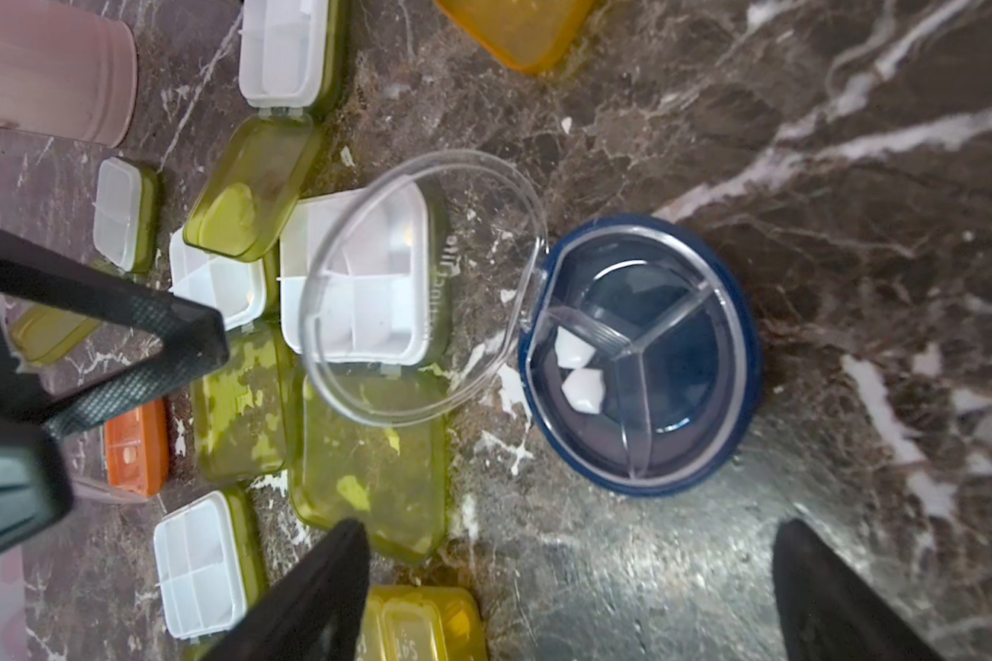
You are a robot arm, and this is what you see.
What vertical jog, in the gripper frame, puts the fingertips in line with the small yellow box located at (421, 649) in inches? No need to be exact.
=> down by 4
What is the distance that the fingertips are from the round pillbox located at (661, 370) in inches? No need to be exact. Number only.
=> 2
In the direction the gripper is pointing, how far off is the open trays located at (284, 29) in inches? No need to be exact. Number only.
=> 7
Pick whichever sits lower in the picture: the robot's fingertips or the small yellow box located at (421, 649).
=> The small yellow box located at (421, 649)
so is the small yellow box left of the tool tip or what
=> Yes
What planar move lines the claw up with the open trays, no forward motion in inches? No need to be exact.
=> left by 5, then up by 3
